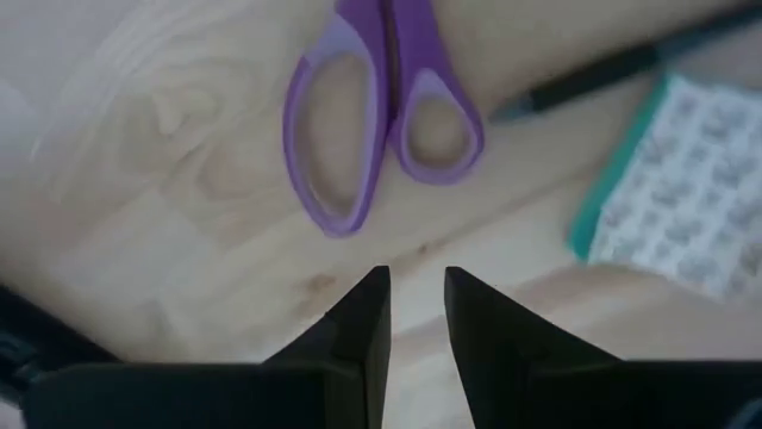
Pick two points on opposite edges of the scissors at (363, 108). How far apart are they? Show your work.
Actual size: about 6.9 cm
Edges: (284, 144), (451, 70)
Size in the image = sqrt((451 - 284)^2 + (144 - 70)^2) = 183 px
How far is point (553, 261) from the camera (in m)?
0.182
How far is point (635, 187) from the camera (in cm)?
14.6
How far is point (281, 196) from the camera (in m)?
0.170
